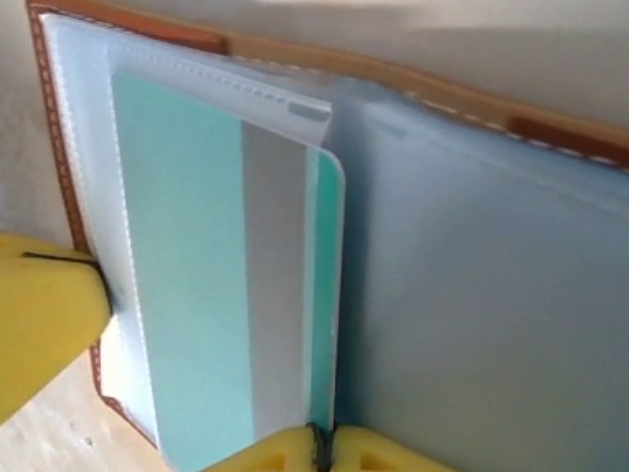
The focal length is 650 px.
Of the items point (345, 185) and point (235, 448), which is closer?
point (345, 185)

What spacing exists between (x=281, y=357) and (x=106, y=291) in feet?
0.207

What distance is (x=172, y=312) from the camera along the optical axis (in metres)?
0.119

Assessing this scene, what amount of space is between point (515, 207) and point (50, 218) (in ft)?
0.426

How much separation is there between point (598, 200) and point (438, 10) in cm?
2.8

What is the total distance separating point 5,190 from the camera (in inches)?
6.91

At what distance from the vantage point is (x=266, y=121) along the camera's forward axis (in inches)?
3.25

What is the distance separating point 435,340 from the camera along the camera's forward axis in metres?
0.077

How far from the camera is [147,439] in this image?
0.161m

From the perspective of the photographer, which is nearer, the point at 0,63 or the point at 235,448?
the point at 235,448

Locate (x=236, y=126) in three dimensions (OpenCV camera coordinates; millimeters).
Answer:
(-10, -15, 86)

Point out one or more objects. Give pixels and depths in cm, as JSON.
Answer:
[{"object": "teal credit card", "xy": [192, 263], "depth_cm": 10.7}]

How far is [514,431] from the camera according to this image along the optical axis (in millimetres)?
73

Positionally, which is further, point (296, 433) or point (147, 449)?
point (147, 449)

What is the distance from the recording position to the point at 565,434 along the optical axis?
0.069 m

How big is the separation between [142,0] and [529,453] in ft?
0.296

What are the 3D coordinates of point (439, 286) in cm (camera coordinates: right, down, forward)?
(1.4, 0.6, 7.5)

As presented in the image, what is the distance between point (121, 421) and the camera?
176mm
